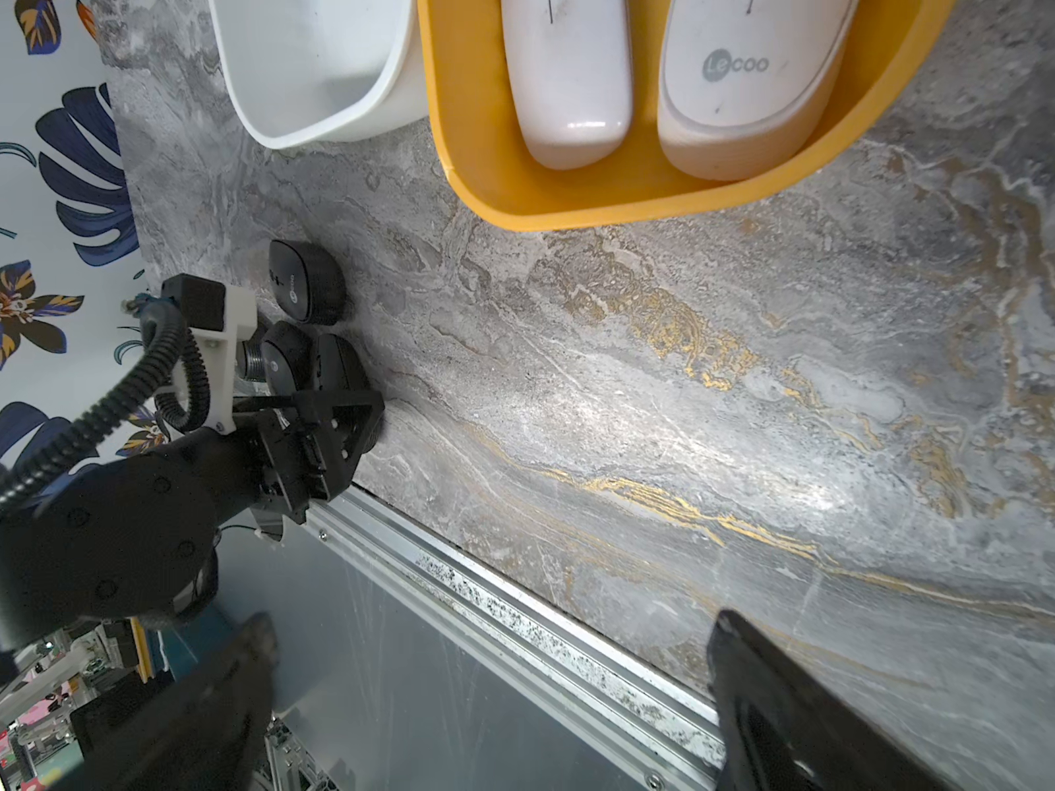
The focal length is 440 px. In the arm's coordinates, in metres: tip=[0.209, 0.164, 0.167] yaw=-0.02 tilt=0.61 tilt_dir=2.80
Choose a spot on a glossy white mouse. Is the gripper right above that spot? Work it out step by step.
Glossy white mouse: at (752, 56)
Going straight down, the gripper lands at: (680, 416)
Error right in the image ≈ 0.016 m
Error up in the image ≈ 0.132 m
Image right, in the arm's axes = (cos(yaw), sin(yaw)) = (cos(-0.02), sin(-0.02)) = (1.000, -0.020)
Image up, in the arm's axes = (-sin(yaw), cos(yaw)) = (0.020, 1.000)
Move = error right · image right + error up · image up = 0.016 · (1.000, -0.020) + 0.132 · (0.020, 1.000) = (0.019, 0.132) m
Target = tip + move = (0.209, 0.164) + (0.019, 0.132) = (0.228, 0.296) m
Distance to move = √(0.019² + 0.132²) = 0.133 m
Lined up (within 0.02 m)? 0.133 ≥ 0.02, so no
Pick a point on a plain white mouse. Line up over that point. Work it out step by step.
Plain white mouse: at (567, 42)
Going straight down, the gripper lands at: (680, 416)
Error right in the image ≈ -0.052 m
Error up in the image ≈ 0.151 m
Image right, in the arm's axes = (cos(yaw), sin(yaw)) = (cos(-0.02), sin(-0.02)) = (1.000, -0.020)
Image up, in the arm's axes = (-sin(yaw), cos(yaw)) = (0.020, 1.000)
Move = error right · image right + error up · image up = -0.052 · (1.000, -0.020) + 0.151 · (0.020, 1.000) = (-0.049, 0.152) m
Target = tip + move = (0.209, 0.164) + (-0.049, 0.152) = (0.160, 0.316) m
Distance to move = √((-0.049)² + 0.152²) = 0.160 m
Lined up already (within 0.02 m)? 0.160 ≥ 0.02, so no
